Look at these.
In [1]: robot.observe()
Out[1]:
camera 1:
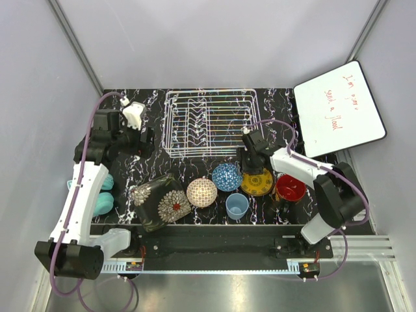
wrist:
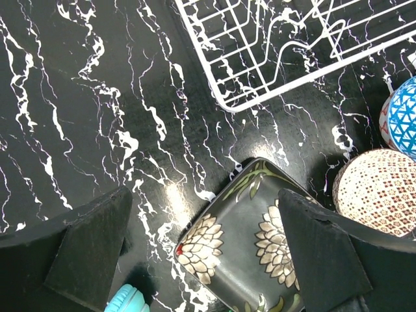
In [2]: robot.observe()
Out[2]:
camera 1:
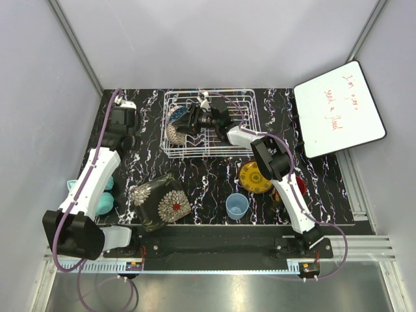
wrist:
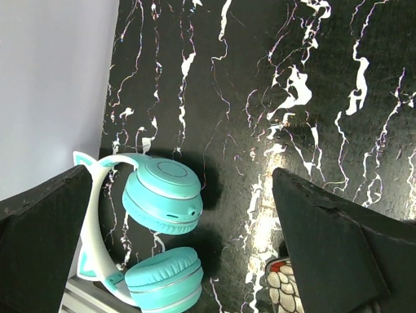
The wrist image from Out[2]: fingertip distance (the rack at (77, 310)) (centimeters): 43.7
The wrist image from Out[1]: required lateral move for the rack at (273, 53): right
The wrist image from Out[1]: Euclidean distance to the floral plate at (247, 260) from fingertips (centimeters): 26.2
